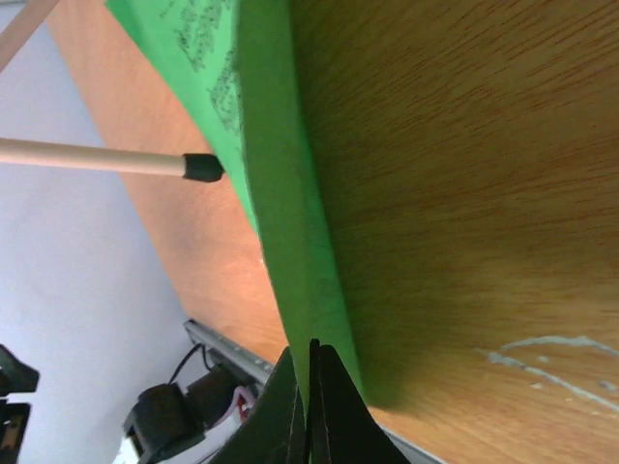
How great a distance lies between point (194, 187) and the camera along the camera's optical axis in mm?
342

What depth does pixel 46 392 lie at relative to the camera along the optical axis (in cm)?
70.7

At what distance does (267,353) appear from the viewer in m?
0.377

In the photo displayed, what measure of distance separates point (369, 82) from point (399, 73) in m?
0.013

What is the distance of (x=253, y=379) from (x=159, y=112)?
0.321 meters

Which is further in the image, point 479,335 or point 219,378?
point 219,378

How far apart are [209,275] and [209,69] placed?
0.955 feet

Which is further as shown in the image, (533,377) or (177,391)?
(177,391)

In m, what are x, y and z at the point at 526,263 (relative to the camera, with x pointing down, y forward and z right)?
(0.010, 0.106, 0.062)

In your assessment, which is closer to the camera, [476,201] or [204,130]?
[476,201]

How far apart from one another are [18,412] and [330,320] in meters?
0.350

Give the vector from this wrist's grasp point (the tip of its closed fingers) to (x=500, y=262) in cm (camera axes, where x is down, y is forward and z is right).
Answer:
(-2.4, 1.8, 5.7)

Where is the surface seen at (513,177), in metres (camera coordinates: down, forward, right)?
(-0.014, 0.099, 0.054)

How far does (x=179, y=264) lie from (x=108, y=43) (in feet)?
1.048

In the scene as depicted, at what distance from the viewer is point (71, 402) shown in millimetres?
725

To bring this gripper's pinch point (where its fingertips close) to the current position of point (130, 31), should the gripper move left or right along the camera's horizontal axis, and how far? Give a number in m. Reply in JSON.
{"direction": "left", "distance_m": 0.125}

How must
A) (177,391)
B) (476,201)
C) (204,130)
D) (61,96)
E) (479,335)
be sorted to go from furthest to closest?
(61,96) > (177,391) > (204,130) > (479,335) > (476,201)

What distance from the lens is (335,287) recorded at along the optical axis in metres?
0.191

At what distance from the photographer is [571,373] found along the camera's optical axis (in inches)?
4.29

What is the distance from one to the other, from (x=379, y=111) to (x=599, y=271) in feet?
0.252

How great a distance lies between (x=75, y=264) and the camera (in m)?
0.739

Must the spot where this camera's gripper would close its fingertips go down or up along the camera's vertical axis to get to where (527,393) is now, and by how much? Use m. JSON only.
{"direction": "down", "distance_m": 0.021}

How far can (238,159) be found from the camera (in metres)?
0.224

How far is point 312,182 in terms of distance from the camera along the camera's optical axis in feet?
0.570

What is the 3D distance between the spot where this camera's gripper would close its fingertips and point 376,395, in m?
0.143

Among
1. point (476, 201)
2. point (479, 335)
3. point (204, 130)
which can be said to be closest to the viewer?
point (476, 201)

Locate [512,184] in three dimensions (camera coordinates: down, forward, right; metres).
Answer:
(-0.012, 0.100, 0.054)
